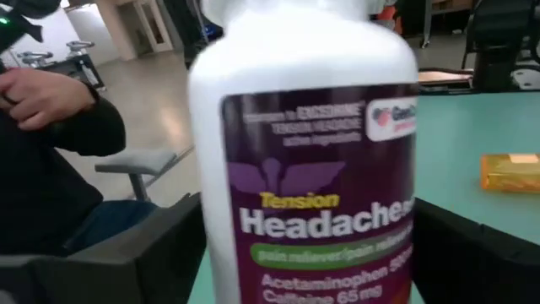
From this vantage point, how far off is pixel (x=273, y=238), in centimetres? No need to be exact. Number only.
7
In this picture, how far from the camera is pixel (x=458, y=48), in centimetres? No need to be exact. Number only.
300
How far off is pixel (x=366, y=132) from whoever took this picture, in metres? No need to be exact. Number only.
0.06
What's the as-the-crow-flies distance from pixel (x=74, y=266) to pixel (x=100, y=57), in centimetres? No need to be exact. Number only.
632
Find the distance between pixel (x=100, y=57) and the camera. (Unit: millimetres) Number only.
5158
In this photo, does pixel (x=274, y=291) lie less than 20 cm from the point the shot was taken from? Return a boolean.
true
